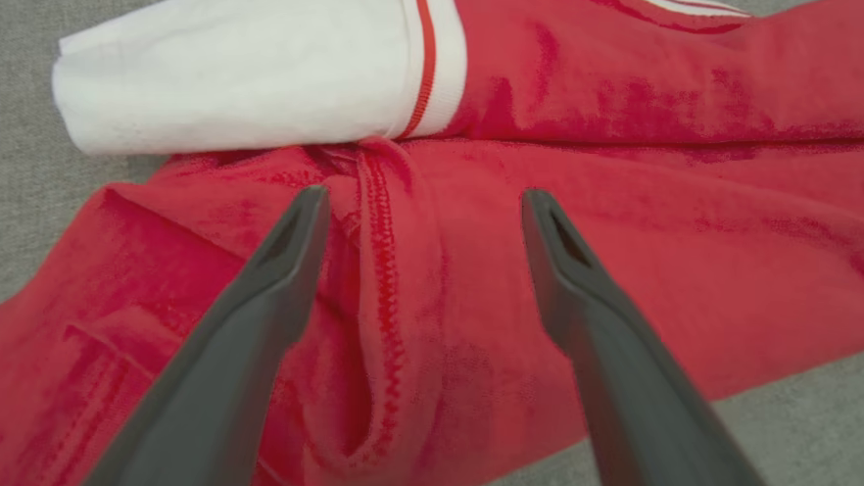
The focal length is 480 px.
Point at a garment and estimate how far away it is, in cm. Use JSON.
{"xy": [783, 162], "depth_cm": 17.4}
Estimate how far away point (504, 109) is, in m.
0.154
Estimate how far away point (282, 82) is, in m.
0.136
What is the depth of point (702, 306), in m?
0.145
